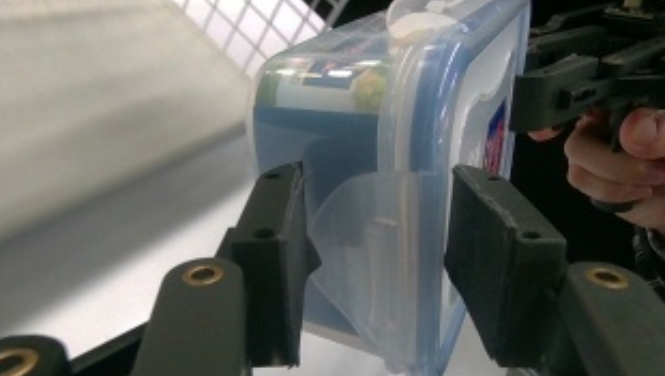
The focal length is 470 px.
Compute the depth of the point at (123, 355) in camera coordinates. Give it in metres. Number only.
0.072

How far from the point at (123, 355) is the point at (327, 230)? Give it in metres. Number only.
0.072

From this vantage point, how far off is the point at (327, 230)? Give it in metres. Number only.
0.135

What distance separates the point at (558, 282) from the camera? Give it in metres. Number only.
0.078

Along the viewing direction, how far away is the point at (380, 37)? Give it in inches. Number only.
5.5

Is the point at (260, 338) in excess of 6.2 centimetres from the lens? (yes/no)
Yes.

